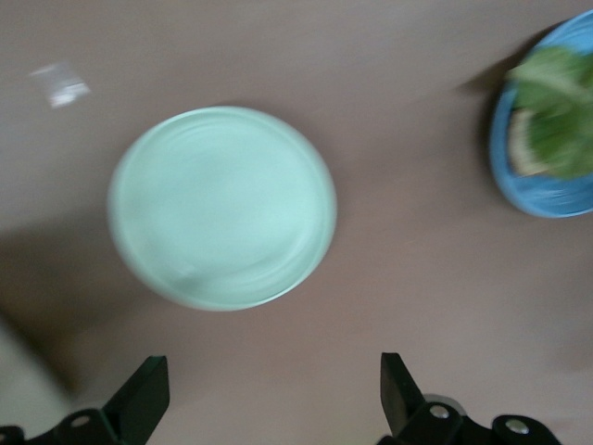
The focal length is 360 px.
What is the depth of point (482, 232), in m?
0.409
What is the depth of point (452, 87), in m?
0.342
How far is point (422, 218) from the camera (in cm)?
39.1
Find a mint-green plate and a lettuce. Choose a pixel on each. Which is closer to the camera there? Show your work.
Mint-green plate: at (223, 197), depth ≈ 34.5 cm
Lettuce: at (554, 78), depth ≈ 30.7 cm
Depths: 30.7 < 34.5
Closer to the camera: lettuce
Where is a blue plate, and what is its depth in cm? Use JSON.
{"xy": [540, 195], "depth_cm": 38.7}
